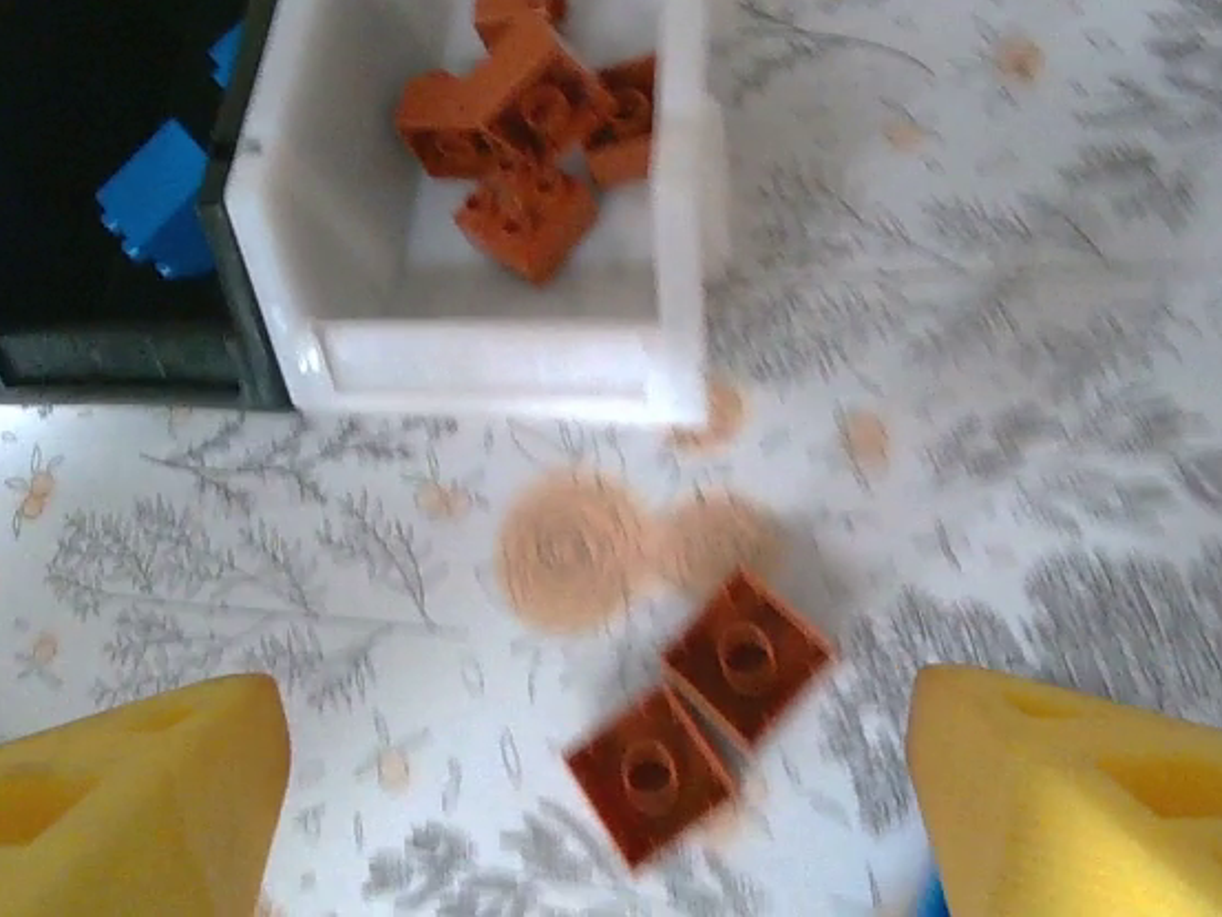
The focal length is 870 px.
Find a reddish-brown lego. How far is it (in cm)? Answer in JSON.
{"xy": [745, 657], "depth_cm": 20.9}
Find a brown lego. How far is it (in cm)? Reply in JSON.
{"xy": [648, 772], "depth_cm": 20.6}
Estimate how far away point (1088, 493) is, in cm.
22.0
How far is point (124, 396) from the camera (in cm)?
26.8
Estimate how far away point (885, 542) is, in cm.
22.9
